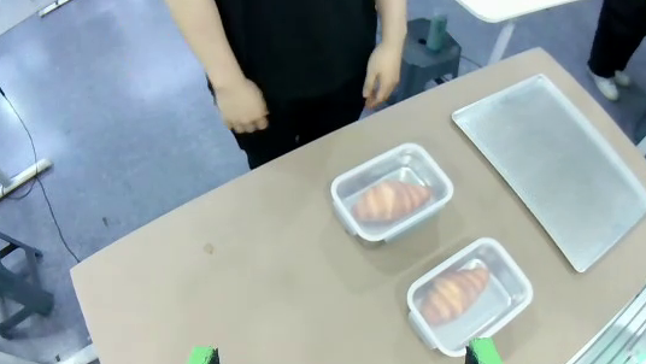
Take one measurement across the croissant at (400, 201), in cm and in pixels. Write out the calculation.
Physical span ≈ 12.4 cm
Edges: (358, 201), (427, 201)
Span in pixels = 427 − 358 = 69 px
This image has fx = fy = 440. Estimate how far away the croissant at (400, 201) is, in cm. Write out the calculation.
Distance = focal length × physical span ÷ span in pixels = 440 × 12.4 ÷ 69 = 79.1 cm
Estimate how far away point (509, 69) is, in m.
0.947
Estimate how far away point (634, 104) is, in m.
2.153
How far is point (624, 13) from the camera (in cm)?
158.7
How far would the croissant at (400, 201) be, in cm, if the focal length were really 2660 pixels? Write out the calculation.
Distance = focal length × physical span ÷ span in pixels = 2660 × 12.4 ÷ 69 = 478.0 cm
